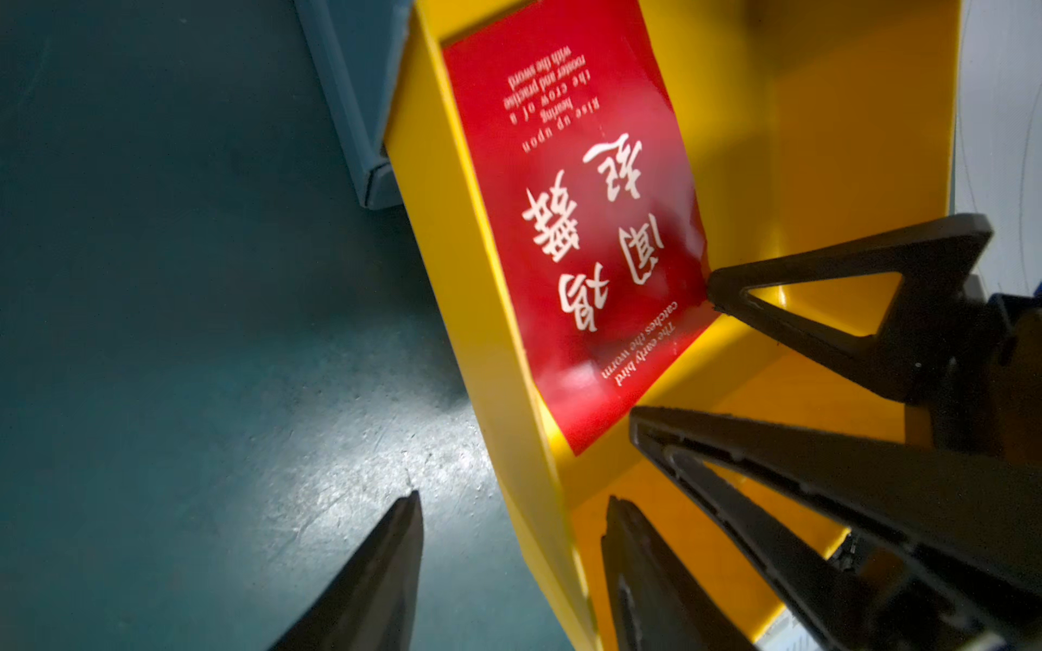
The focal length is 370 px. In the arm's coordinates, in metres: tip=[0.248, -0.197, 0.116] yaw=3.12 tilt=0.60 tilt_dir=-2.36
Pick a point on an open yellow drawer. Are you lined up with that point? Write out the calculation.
Open yellow drawer: at (451, 254)
Going straight down, the gripper lands at: (430, 410)
Offset right in the image ≈ -0.017 m, ignoring height (the point only appears right of the landing spot because of the viewpoint)
Offset up in the image ≈ 0.065 m
Image right, in the arm's axes = (cos(yaw), sin(yaw)) = (cos(3.12), sin(3.12)) = (-1.000, 0.022)
Image up, in the arm's axes = (-sin(yaw), cos(yaw)) = (-0.022, -1.000)
Move = offset right · image right + offset up · image up = -0.017 · (-1.000, 0.022) + 0.065 · (-0.022, -1.000) = (0.016, -0.065) m
New position = tip + move = (0.248, -0.197) + (0.016, -0.065) = (0.264, -0.262) m
Length of the move = √(0.016² + (-0.065)²) = 0.067 m
Lined up (within 0.02 m)? 0.067 ≥ 0.02, so no
